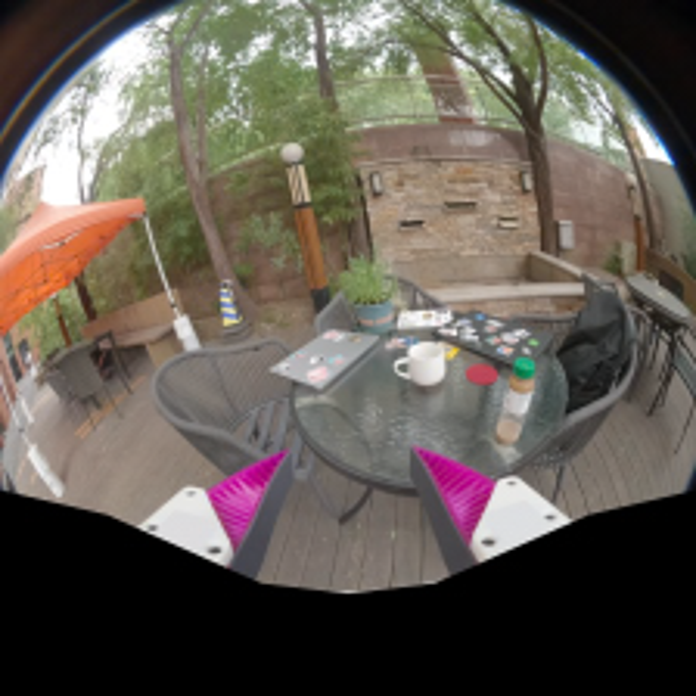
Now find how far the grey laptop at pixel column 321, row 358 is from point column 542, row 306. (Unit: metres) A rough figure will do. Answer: 2.1
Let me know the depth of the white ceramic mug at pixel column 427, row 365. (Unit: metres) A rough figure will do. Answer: 0.6
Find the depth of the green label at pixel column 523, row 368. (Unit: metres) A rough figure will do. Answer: 0.4
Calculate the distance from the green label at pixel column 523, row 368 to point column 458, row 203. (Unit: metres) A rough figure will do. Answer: 3.5
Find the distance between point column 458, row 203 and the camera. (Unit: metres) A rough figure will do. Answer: 3.0
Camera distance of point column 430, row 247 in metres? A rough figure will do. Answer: 3.4
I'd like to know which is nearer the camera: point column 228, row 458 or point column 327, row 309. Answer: point column 228, row 458
